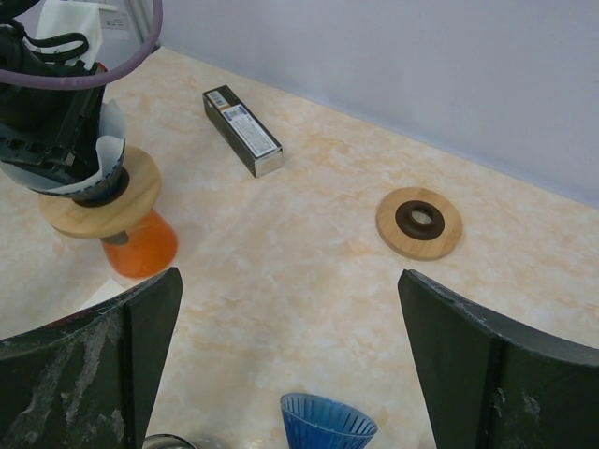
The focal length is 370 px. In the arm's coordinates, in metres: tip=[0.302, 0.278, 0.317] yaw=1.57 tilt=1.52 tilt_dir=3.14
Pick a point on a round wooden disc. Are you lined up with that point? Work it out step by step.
Round wooden disc: at (421, 250)
Going straight down, the gripper lands at: (290, 408)
Offset right in the image ≈ 0.173 m
Offset up in the image ≈ 0.197 m
Image right, in the arm's axes = (cos(yaw), sin(yaw)) = (cos(1.57), sin(1.57)) = (0.001, 1.000)
Image up, in the arm's axes = (-sin(yaw), cos(yaw)) = (-1.000, 0.001)
Move = offset right × image right + offset up × image up = 0.173 × (0.001, 1.000) + 0.197 × (-1.000, 0.001) = (-0.197, 0.173) m
Target = tip + move = (0.302, 0.278) + (-0.197, 0.173) = (0.105, 0.451) m
Length of the move = √((-0.197)² + 0.173²) = 0.262 m
Lined up (within 0.02 m)? 0.262 ≥ 0.02, so no
